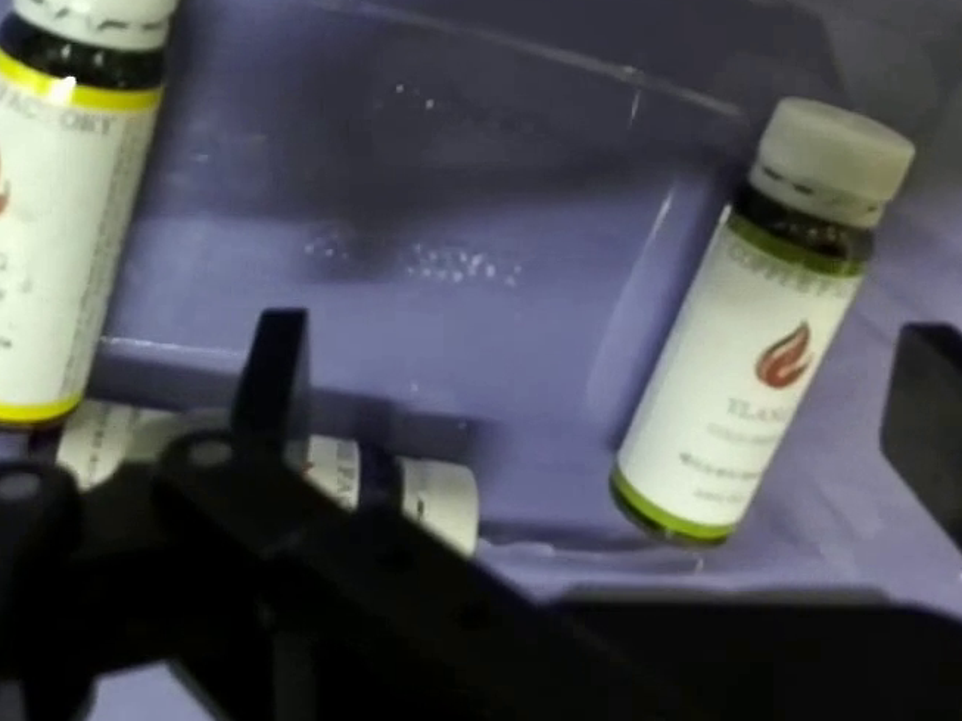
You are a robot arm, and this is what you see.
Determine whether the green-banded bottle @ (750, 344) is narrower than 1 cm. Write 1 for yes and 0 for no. 0
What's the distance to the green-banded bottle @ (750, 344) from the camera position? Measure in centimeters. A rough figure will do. 18 cm
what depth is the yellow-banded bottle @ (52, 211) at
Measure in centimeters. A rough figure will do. 16 cm
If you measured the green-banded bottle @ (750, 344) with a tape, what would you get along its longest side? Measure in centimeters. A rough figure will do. 8 cm
